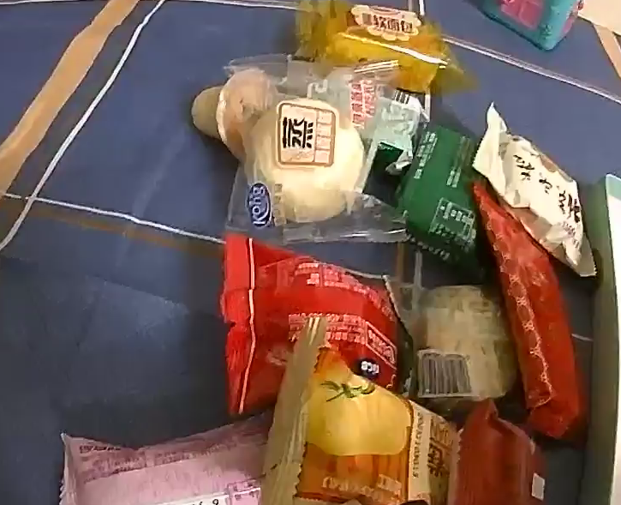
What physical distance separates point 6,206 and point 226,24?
0.663 feet

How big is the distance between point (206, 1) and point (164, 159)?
0.580 feet

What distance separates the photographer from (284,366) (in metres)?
0.17

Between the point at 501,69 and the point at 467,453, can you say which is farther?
the point at 501,69

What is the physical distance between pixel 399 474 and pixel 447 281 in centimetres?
12.4

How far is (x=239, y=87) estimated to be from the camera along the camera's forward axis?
0.825 ft

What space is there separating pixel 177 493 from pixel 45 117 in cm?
24.2

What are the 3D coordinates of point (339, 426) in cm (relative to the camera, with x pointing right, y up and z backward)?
(0.9, -4.5, -13.5)

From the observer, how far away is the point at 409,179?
24.9 cm

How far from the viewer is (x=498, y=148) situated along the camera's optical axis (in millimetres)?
266

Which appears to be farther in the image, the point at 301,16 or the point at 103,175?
the point at 301,16

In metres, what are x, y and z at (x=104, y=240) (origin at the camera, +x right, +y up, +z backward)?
(-0.096, 0.007, -0.236)

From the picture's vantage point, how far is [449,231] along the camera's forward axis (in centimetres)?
23.7

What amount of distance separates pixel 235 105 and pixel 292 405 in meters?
0.16

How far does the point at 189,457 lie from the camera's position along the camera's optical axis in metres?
0.16

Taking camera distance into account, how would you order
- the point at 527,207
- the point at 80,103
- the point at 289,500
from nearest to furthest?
the point at 289,500, the point at 527,207, the point at 80,103

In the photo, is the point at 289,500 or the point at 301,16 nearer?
the point at 289,500

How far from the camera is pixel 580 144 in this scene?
323mm

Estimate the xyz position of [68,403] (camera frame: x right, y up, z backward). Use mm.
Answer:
(-96, -60, -189)

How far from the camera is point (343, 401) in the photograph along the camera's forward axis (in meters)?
0.14

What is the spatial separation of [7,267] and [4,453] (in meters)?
0.09

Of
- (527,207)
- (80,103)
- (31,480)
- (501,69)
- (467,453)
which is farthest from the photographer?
(501,69)

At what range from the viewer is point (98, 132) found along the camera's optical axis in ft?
0.91
